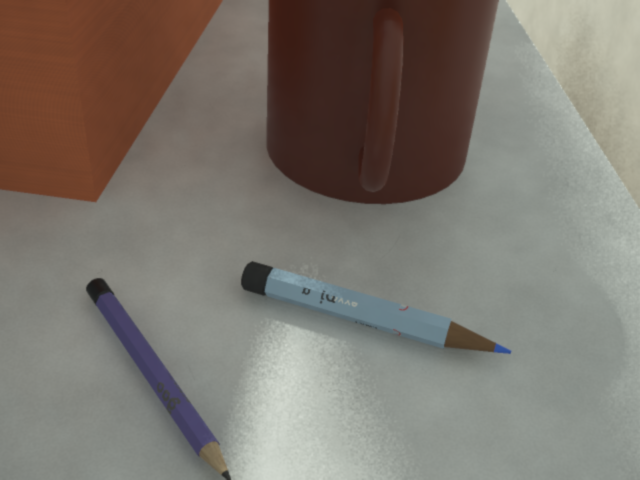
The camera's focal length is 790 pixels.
<question>The point at (x=324, y=41): more than 0.13 m from the lens or not? (Y/N)</question>
<answer>Y</answer>
<question>At what distance from the camera does the pencil located at (x=363, y=309) appear in m?</question>
<answer>0.26 m</answer>
<question>How far do you reckon the mug located at (x=337, y=93) is from the pencil located at (x=363, y=309) in m?</question>
<answer>0.08 m</answer>
<question>How far into the scene is the mug located at (x=337, y=93), counting from the camera in m?</question>
<answer>0.29 m</answer>
<question>How far is the point at (x=411, y=1) away from the point at (x=324, y=41) in m?</question>
<answer>0.03 m</answer>
<question>Please identify which of the point at (x=578, y=231) and the point at (x=411, y=1) is nearest the camera.</question>
<answer>the point at (x=411, y=1)</answer>
<question>what is distance of the point at (x=164, y=326) to the camera
(Unit: m)</question>
<answer>0.26 m</answer>
<question>Q: distance between the point at (x=250, y=39) and the point at (x=578, y=231) in m?</question>
<answer>0.21 m</answer>
